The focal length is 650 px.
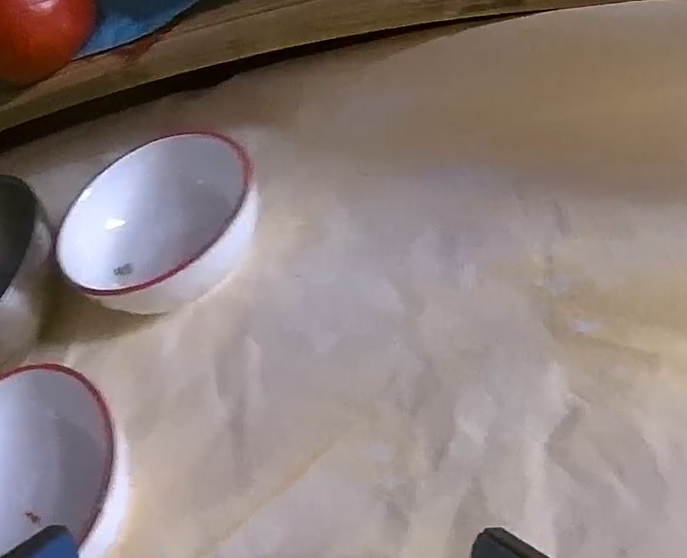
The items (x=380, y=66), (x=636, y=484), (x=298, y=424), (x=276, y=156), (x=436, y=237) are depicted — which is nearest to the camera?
(x=636, y=484)

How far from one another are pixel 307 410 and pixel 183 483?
50 mm

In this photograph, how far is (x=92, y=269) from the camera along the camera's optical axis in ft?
0.865

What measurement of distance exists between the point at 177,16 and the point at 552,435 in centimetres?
24.5

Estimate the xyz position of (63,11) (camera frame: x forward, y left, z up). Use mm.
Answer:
(268, 128, 132)

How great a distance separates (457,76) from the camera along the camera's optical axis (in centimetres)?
25.6

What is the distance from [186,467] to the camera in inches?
8.32

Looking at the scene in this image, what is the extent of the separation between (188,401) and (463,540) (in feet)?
0.368

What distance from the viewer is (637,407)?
18.4 cm

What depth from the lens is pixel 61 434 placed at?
0.694 feet

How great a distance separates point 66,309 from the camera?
27.6 cm

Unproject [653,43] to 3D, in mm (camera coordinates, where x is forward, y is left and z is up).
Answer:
(214, -118, 92)

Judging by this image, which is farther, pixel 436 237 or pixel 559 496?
pixel 436 237

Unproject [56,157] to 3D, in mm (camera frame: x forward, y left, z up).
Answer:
(340, 161, 74)

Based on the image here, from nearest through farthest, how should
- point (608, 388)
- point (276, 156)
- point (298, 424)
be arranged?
point (608, 388)
point (298, 424)
point (276, 156)

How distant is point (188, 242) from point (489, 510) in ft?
0.564

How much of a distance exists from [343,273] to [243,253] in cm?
4.6

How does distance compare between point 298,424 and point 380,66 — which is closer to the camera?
point 298,424

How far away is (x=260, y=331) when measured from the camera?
0.789ft

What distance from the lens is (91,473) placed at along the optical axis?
0.205m

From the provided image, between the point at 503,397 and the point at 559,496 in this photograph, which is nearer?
the point at 559,496

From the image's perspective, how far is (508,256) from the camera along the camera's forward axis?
0.766 ft

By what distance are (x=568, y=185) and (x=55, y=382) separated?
8.19 inches
